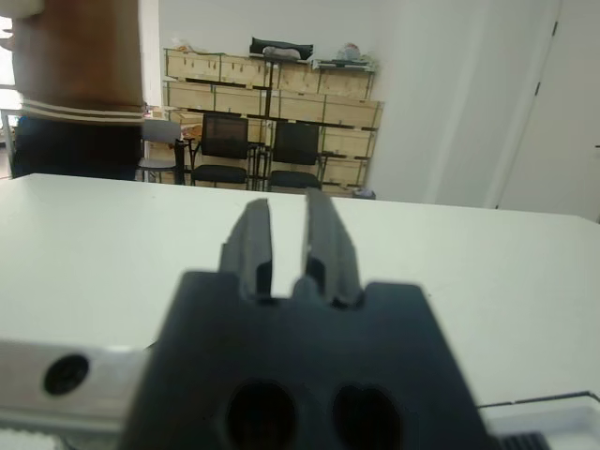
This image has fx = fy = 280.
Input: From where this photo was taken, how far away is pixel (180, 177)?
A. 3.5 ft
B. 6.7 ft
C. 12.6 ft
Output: B
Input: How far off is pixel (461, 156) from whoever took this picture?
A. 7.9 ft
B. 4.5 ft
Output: A
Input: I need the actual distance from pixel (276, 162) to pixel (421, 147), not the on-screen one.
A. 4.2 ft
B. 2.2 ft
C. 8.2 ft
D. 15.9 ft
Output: A
